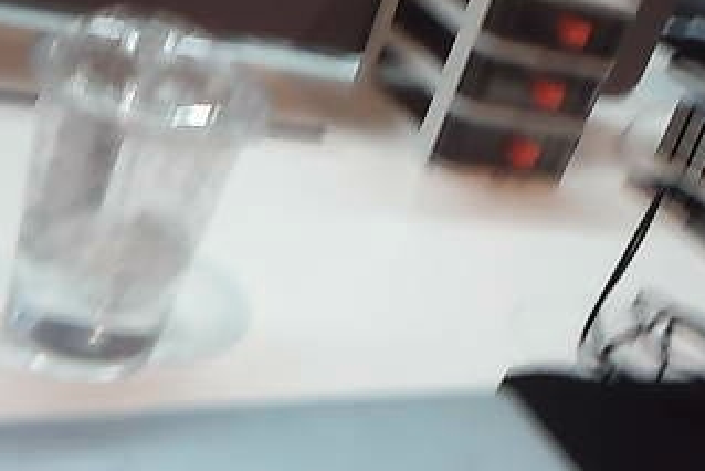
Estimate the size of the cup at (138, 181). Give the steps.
Actual span ≈ 14.8 cm
Edges: (117, 375), (156, 17)
Span in the image = √((156 − 117)² + (375 − 17)²) = 360 px
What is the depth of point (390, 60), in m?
0.82
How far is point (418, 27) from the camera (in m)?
0.79
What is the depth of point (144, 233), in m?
0.38
